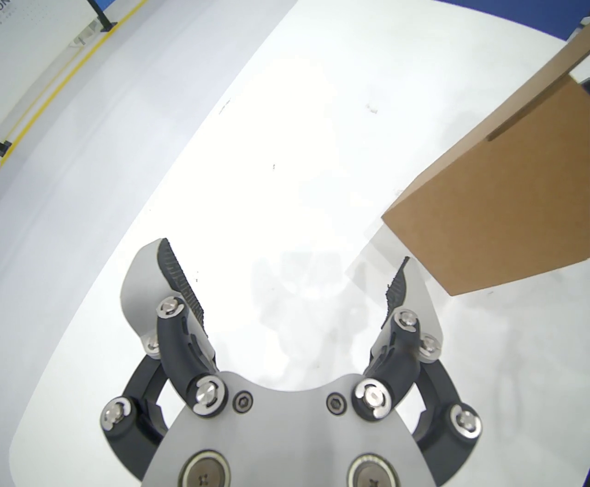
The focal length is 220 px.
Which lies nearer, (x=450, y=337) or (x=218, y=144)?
(x=450, y=337)

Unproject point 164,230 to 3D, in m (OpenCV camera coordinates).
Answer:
(-0.166, -0.026, 0.296)

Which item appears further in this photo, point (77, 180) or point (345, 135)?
point (77, 180)

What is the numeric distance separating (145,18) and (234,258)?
107.21 inches

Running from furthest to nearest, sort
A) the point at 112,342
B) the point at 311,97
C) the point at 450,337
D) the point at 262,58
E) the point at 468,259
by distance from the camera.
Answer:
the point at 262,58 → the point at 311,97 → the point at 112,342 → the point at 450,337 → the point at 468,259

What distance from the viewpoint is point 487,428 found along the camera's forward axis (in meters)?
0.185

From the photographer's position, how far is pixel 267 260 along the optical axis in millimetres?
263

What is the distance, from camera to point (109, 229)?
3.783 ft

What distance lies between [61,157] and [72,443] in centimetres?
187.7

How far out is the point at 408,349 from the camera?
0.243ft

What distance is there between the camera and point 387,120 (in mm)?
291

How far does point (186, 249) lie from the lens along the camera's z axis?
28.3cm

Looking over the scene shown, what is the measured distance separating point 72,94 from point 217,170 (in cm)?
226.9

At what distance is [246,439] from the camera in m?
0.052

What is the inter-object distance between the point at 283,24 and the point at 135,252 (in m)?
0.467

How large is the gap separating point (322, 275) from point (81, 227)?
60.22 inches

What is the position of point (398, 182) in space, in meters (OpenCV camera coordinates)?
(0.136, -0.082, 0.266)

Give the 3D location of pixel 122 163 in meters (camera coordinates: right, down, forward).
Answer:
(-0.977, -0.513, 1.266)

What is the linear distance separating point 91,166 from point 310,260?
1.704 meters

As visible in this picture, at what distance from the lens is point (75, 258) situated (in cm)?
113.5

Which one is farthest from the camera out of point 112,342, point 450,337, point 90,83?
point 90,83

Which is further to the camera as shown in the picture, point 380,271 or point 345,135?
point 345,135

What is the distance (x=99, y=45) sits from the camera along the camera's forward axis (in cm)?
168.9
